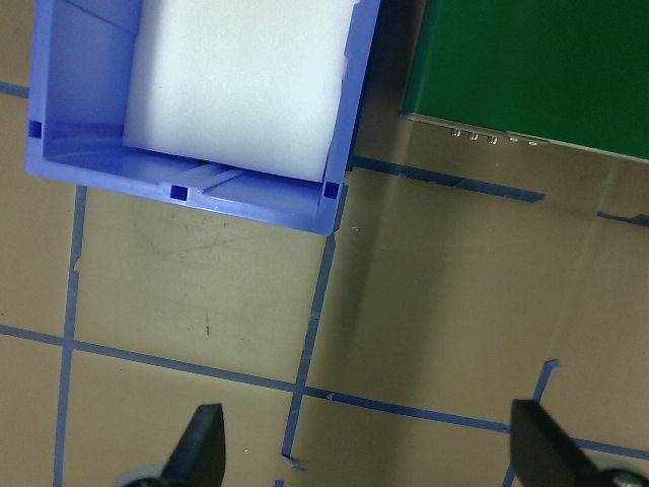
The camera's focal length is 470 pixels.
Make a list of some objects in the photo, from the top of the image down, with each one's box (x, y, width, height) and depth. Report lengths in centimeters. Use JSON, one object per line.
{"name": "blue plastic bin", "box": [25, 0, 355, 234], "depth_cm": 31.7}
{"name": "white foam sheet", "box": [124, 0, 234, 181], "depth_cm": 38.5}

